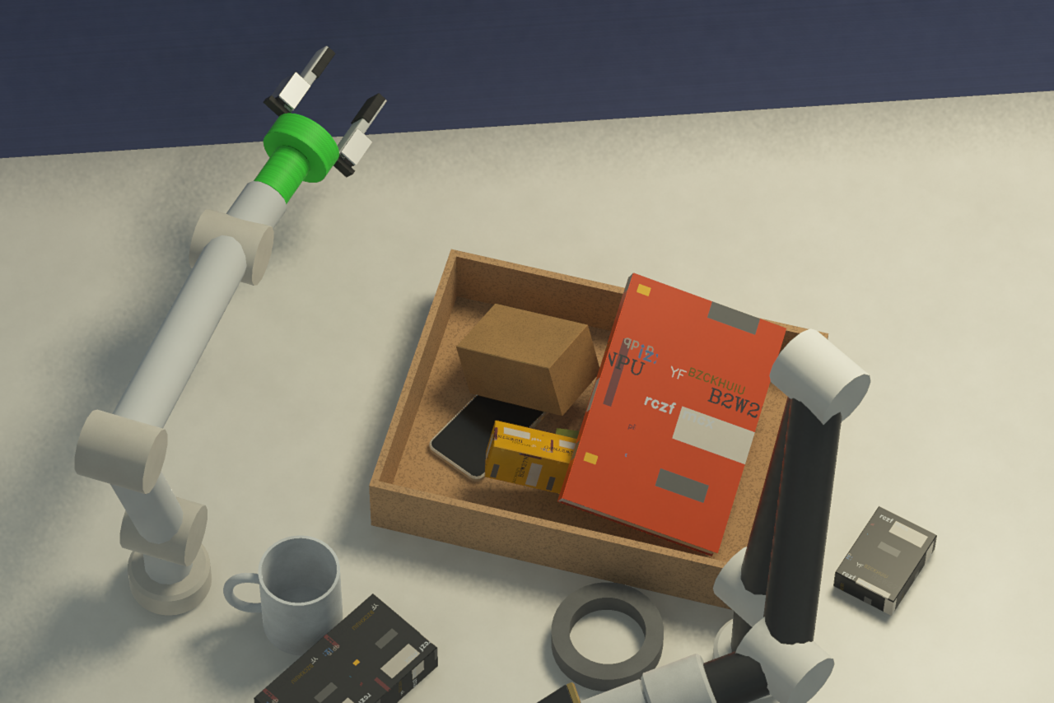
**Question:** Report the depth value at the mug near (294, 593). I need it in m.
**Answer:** Roughly 4.17 m.

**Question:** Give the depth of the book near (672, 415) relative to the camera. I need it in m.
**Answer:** Roughly 4.17 m.

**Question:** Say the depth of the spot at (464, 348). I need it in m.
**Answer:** Roughly 4.25 m.

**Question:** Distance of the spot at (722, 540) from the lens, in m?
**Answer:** Roughly 4.21 m.

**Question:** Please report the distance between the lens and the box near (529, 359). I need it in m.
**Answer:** Roughly 4.21 m.

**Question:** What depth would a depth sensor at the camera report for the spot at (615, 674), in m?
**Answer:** Roughly 4.10 m.

